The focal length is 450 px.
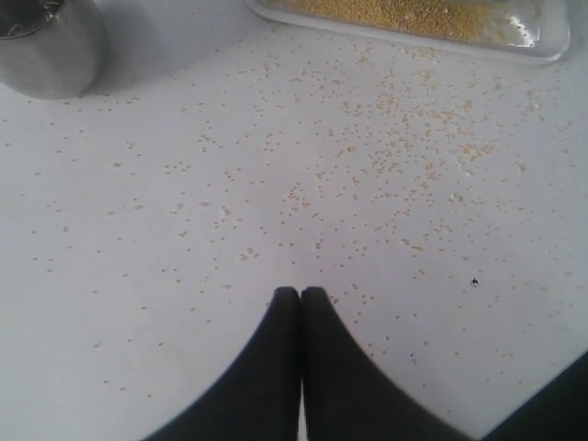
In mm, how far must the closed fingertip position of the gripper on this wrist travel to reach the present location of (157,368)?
176

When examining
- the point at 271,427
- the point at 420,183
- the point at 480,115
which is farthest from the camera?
the point at 480,115

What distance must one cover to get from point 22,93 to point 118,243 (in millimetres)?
109

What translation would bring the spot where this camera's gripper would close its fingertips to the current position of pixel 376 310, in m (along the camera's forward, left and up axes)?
(0.166, -0.051, -0.038)

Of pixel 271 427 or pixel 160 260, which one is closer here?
pixel 271 427

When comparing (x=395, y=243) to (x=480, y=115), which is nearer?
(x=395, y=243)

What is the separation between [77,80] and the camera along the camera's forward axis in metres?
0.281

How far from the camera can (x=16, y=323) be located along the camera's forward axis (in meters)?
0.261

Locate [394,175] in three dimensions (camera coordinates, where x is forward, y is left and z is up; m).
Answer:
(0.317, -0.071, 0.018)

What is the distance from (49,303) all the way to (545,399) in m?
0.303

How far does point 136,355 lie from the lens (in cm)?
26.3

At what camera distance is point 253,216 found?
297 millimetres

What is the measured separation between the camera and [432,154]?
1.066 ft

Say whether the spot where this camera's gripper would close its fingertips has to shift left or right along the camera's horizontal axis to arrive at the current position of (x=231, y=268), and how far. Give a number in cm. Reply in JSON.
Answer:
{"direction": "left", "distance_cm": 4.1}

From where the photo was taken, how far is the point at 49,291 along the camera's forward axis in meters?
0.269

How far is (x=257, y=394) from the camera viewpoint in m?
0.070

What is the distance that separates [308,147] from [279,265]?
0.086 m

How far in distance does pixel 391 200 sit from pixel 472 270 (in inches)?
2.73

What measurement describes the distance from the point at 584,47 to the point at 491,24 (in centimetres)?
8.2

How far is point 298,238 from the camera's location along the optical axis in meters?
0.295

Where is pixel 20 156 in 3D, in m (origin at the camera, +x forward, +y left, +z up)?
(0.289, 0.172, 0.028)

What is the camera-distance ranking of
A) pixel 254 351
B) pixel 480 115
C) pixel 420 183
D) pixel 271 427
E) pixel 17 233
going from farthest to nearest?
1. pixel 480 115
2. pixel 420 183
3. pixel 17 233
4. pixel 254 351
5. pixel 271 427

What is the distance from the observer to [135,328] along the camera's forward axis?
0.268 m

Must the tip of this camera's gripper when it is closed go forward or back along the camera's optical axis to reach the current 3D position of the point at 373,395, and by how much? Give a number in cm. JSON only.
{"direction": "back", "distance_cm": 5.0}

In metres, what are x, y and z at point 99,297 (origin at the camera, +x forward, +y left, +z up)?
(0.271, 0.115, -0.058)
